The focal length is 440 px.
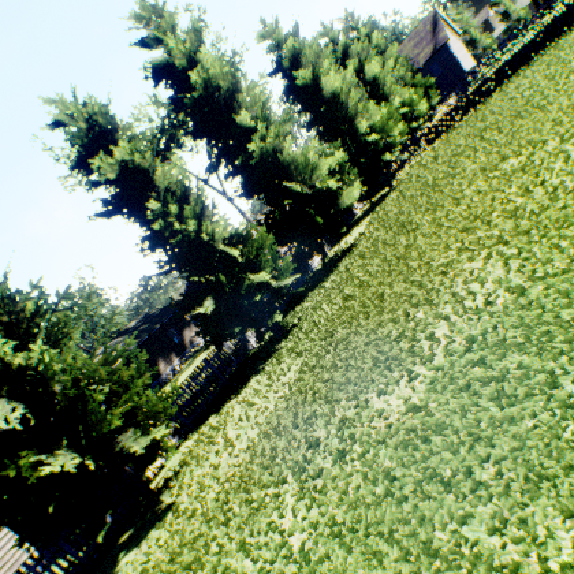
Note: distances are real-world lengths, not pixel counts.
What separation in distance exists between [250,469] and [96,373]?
427 cm

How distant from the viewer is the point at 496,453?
375cm

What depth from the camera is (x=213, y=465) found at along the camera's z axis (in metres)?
9.67

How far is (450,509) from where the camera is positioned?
3.66m

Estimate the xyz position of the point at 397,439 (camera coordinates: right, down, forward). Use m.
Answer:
(1.36, 1.89, 5.17)

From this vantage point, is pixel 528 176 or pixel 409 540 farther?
pixel 528 176

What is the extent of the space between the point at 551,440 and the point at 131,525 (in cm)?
1073

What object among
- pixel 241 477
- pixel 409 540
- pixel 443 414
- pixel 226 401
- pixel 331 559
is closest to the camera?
pixel 409 540

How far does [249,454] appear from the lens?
834 cm

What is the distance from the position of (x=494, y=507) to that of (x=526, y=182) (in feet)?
26.6

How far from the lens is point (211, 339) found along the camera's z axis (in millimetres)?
16315

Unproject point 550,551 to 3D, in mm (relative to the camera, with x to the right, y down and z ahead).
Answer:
(1808, 1817, 2747)

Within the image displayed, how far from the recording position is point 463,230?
10011 mm

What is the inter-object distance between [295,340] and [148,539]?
6.86 metres

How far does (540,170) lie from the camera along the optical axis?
9480 millimetres

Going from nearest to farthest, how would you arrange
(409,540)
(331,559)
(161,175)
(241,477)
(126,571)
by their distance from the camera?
(409,540), (331,559), (241,477), (126,571), (161,175)

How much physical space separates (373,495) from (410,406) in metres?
1.33

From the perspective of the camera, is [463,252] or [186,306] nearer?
[463,252]

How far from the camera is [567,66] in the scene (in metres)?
16.8

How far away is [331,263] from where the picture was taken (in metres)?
22.1

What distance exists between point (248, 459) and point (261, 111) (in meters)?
16.6

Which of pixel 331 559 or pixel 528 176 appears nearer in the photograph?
pixel 331 559

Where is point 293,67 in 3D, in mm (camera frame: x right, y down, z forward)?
(413, -12950, 28133)
